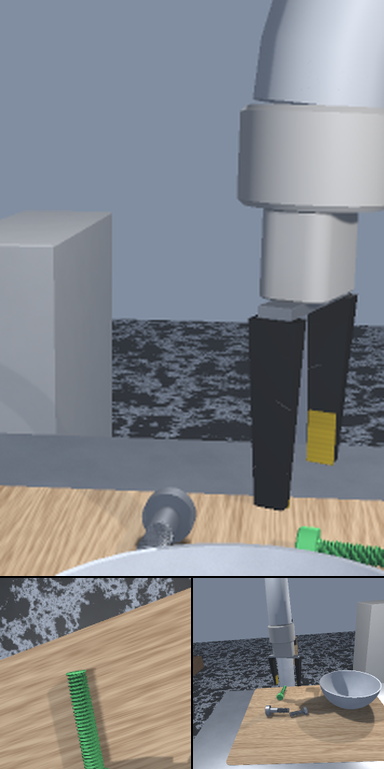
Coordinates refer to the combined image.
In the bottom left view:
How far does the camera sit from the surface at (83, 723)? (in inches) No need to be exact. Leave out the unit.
6

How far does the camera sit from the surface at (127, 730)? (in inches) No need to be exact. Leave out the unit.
7

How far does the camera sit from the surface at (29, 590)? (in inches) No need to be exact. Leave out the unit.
38

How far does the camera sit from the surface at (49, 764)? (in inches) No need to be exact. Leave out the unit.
7

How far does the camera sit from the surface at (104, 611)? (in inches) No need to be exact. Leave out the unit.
37

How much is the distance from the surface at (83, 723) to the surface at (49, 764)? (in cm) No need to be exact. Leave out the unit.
4

